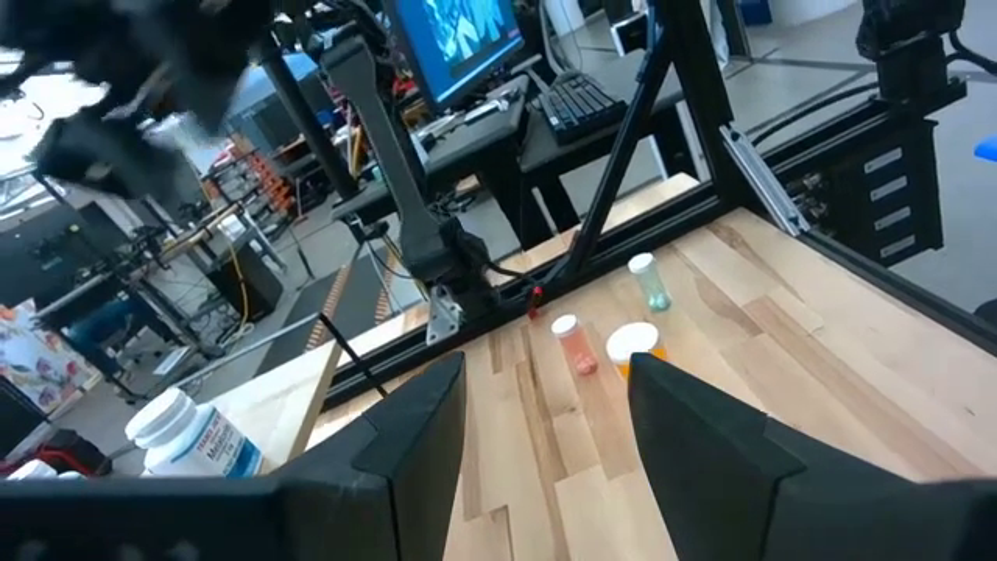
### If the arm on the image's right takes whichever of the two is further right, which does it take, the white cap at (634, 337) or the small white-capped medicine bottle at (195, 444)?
the white cap

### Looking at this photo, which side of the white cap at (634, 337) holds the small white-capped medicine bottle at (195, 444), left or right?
left

